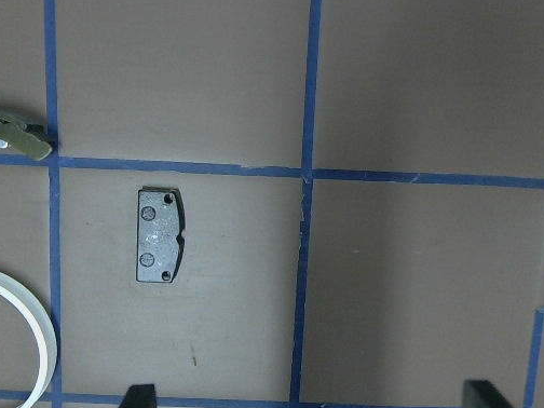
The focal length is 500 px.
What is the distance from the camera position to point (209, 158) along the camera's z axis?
1.558 ft

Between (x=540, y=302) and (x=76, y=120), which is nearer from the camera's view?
(x=76, y=120)

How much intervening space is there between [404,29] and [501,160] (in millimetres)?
154

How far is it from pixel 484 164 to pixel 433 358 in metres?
0.201

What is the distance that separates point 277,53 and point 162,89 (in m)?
0.112

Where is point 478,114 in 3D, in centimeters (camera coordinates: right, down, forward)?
(19.4, -8.4, 47.4)

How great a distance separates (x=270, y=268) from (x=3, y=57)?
31.5 cm

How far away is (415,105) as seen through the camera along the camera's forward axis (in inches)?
18.57

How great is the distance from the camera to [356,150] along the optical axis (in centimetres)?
47.7

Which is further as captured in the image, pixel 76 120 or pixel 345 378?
pixel 345 378

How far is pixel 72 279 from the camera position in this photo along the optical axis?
488 mm

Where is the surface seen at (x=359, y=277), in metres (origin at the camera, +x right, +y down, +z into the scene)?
(0.087, 0.073, 0.494)

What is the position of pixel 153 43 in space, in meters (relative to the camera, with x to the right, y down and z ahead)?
(-0.108, -0.146, 0.459)

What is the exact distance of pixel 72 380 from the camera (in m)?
0.503

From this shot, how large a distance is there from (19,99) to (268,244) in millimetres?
268

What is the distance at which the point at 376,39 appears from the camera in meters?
0.463

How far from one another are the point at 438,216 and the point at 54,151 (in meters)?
0.372

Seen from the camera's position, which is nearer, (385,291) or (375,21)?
(375,21)

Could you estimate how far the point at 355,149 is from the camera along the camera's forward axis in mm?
476

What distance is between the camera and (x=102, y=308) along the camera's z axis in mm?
493

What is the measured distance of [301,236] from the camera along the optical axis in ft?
1.598
